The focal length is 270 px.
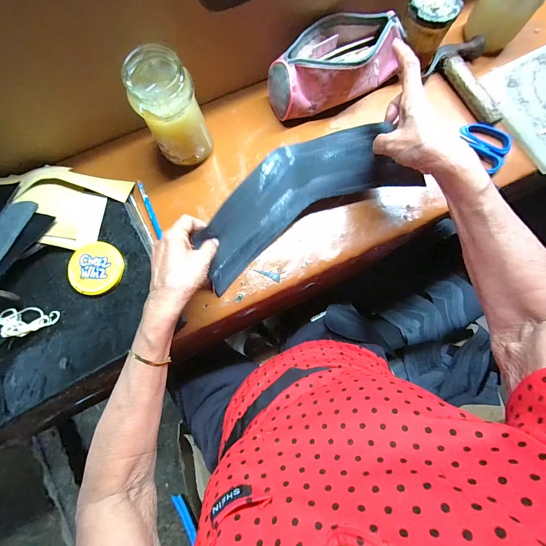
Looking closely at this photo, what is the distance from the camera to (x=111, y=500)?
236mm

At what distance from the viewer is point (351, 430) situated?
222 millimetres

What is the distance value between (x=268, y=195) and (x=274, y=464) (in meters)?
0.313

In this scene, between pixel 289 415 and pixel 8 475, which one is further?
pixel 8 475

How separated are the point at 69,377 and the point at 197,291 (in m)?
0.192

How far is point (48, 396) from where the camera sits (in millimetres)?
335

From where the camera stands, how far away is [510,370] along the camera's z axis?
261mm

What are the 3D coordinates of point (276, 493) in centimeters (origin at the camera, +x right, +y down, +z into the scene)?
(0.3, 16.5, 19.8)

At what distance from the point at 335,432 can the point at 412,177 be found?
12.77 inches

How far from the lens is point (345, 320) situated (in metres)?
0.472

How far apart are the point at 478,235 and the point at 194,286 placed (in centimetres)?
30.1

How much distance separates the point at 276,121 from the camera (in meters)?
0.433

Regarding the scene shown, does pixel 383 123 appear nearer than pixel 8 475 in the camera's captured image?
Yes

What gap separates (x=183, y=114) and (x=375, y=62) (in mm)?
296

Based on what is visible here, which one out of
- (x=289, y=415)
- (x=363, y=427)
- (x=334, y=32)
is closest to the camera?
(x=363, y=427)

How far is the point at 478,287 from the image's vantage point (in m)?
0.298

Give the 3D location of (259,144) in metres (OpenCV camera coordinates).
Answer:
(-0.021, -0.202, 0.425)

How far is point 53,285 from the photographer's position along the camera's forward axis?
358mm

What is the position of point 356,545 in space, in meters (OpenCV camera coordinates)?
(0.049, 0.161, 0.157)

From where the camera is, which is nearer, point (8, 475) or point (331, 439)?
point (331, 439)

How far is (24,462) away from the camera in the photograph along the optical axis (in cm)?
109.1

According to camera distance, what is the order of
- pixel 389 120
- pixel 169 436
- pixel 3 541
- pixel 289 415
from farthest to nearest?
pixel 3 541 > pixel 169 436 > pixel 389 120 > pixel 289 415

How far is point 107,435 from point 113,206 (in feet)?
0.949
